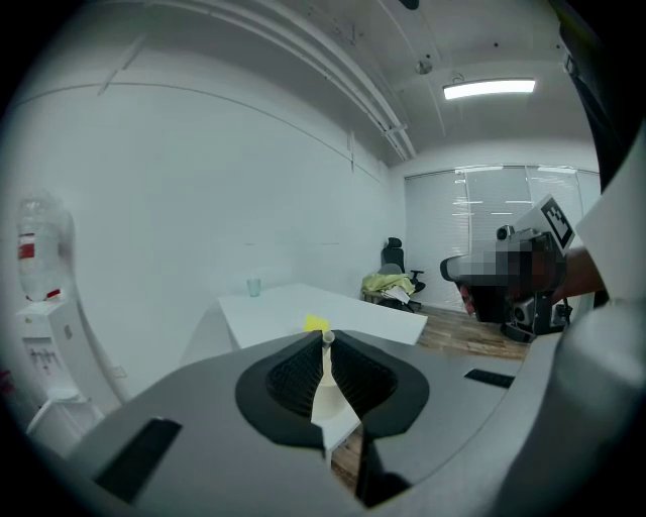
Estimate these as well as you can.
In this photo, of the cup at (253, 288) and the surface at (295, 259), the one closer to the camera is the cup at (253, 288).
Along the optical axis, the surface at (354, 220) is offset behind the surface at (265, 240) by 795 mm.
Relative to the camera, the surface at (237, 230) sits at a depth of 884 mm.
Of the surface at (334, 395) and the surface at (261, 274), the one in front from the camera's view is the surface at (334, 395).
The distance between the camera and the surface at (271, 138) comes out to 963 mm.
